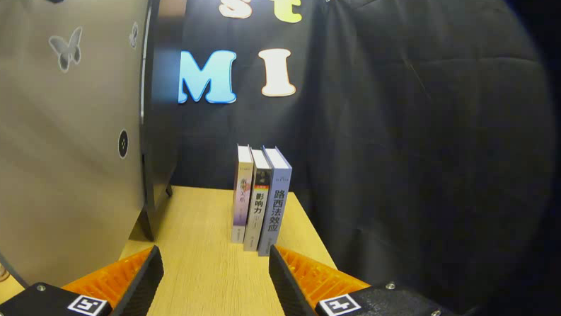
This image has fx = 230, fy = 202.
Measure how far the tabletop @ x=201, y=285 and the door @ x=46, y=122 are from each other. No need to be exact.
~16 inches
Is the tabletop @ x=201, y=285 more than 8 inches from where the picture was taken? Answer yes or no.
yes
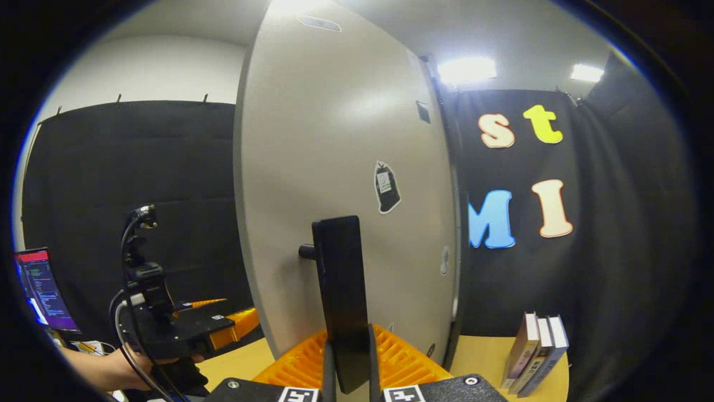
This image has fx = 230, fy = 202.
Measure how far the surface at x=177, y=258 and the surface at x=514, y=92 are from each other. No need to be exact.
~72 inches
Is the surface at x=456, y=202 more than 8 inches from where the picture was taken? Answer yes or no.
yes
